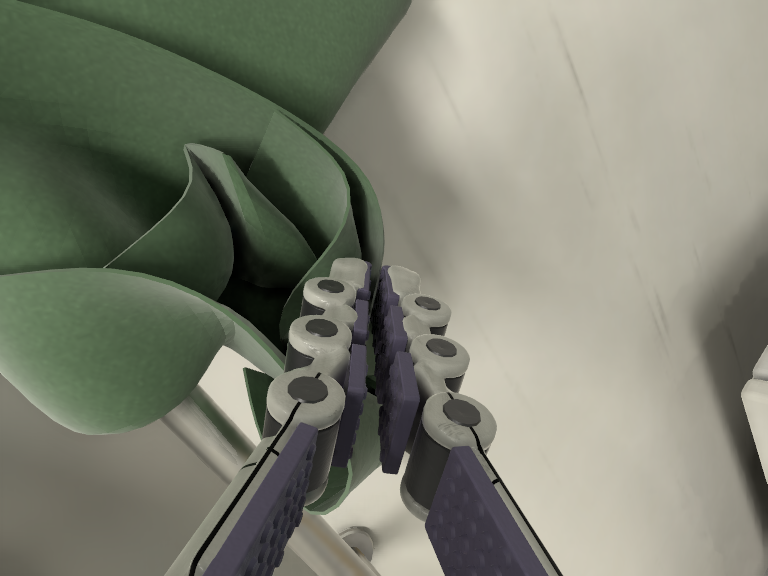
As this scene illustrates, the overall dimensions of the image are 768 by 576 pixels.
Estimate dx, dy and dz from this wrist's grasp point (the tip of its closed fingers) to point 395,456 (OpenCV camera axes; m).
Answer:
(0.007, 0.028, -0.046)

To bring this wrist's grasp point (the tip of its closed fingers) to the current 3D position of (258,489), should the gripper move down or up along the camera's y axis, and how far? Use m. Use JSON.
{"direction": "down", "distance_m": 0.021}

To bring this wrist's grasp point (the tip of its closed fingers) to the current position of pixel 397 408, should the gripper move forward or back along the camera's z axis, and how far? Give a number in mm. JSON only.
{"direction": "back", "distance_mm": 49}

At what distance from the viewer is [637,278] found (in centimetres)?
48.7

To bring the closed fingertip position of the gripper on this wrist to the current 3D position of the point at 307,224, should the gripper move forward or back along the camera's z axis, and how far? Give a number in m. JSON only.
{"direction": "forward", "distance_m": 0.053}

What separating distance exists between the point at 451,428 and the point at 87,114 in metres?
0.154

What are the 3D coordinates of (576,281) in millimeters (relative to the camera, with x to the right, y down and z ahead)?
(179, -6, 435)

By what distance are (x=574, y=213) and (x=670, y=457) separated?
0.340m

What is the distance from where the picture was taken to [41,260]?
0.419 ft

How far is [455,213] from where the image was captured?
0.354m

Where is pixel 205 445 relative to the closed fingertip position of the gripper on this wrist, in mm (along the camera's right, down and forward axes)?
(-63, 50, 27)

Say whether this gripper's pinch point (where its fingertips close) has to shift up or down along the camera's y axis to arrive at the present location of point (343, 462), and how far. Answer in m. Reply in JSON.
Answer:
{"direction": "down", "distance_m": 0.030}

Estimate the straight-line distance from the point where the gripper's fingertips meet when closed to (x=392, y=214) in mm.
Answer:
186

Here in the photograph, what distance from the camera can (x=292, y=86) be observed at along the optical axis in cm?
19.7

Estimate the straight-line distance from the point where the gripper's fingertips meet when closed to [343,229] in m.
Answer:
0.032

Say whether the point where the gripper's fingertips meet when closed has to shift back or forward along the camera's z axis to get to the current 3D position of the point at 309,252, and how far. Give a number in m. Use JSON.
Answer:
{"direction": "forward", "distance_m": 0.033}

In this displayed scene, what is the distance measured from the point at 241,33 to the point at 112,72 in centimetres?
5.3

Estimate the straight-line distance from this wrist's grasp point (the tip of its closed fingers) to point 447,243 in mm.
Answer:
214

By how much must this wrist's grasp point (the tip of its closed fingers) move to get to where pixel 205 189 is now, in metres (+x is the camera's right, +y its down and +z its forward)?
(-0.056, -0.042, 0.009)

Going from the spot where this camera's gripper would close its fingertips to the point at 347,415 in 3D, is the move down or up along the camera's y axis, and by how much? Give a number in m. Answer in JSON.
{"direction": "down", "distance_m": 0.018}
